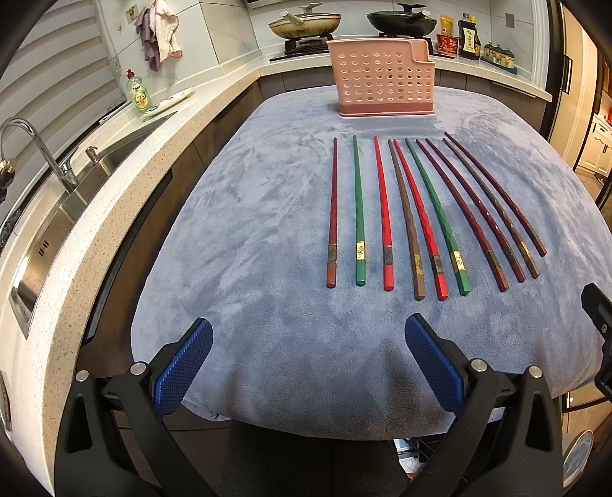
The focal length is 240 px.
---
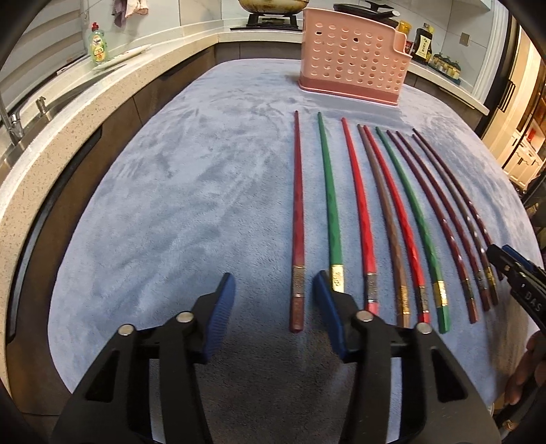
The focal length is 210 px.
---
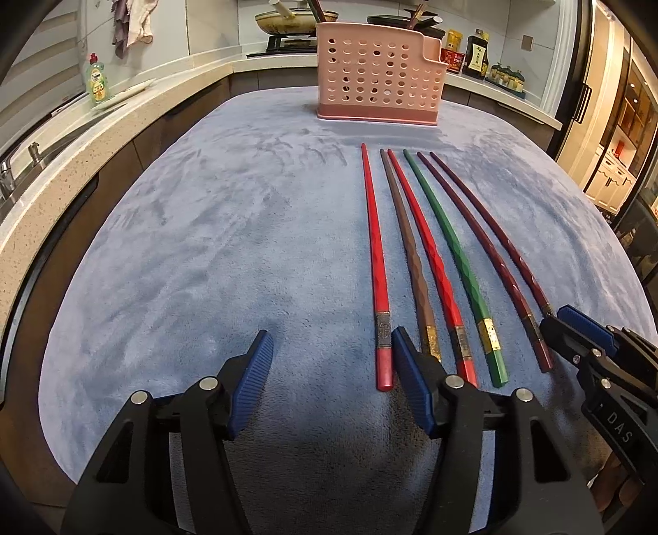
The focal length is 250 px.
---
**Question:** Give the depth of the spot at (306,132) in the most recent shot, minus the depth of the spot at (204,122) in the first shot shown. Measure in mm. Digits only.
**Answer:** -133

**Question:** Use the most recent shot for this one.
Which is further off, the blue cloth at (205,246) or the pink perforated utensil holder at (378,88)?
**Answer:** pink perforated utensil holder

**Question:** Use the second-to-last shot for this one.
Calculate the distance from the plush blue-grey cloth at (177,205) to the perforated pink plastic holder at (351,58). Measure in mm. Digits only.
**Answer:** 316

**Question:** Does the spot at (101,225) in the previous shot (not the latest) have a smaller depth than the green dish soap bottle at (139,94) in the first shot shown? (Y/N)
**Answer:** Y

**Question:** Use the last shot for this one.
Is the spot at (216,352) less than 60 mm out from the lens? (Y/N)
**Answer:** N

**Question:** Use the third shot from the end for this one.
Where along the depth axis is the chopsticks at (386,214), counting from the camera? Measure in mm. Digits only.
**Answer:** 215

